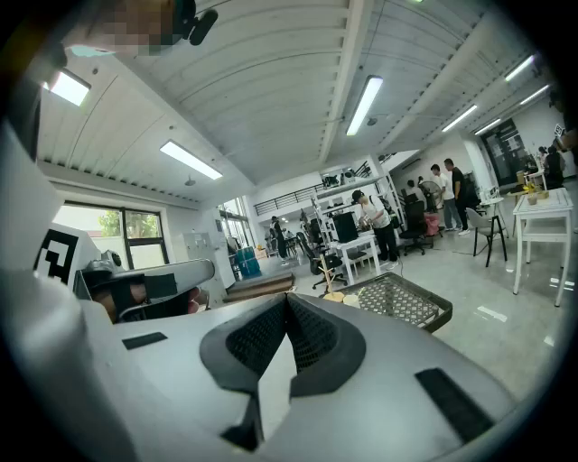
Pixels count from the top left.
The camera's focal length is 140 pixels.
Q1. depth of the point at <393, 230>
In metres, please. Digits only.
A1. 2.212

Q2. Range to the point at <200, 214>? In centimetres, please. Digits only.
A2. 369.8

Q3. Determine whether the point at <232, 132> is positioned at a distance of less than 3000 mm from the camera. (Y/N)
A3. Y.

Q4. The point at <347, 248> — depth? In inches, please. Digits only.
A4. 79.1

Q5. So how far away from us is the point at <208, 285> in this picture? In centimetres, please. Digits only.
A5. 261.5

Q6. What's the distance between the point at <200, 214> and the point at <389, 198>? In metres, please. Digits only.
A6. 5.314

